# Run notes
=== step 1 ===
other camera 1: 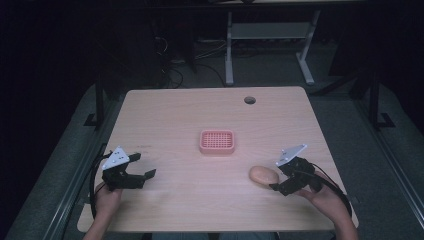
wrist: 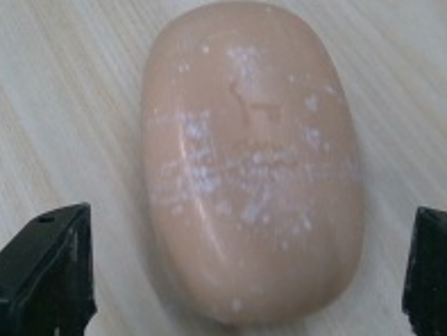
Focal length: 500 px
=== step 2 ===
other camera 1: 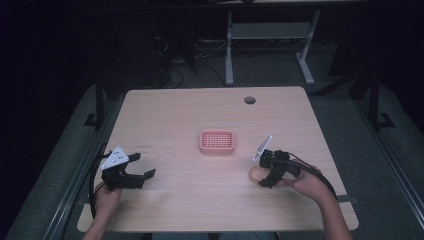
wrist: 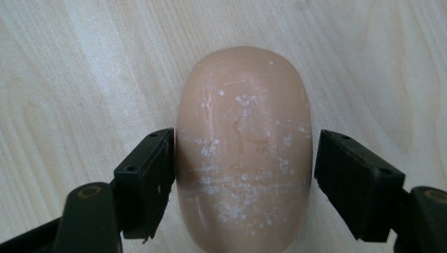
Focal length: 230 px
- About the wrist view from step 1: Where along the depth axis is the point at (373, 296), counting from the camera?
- Roughly 14.5 centimetres
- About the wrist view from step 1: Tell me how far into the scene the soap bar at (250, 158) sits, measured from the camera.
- Roughly 12.7 centimetres
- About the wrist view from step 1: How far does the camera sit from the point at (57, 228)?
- Roughly 8.2 centimetres
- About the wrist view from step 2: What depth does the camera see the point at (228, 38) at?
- Roughly 11.4 centimetres
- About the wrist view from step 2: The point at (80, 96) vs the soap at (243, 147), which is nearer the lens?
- The soap at (243, 147)
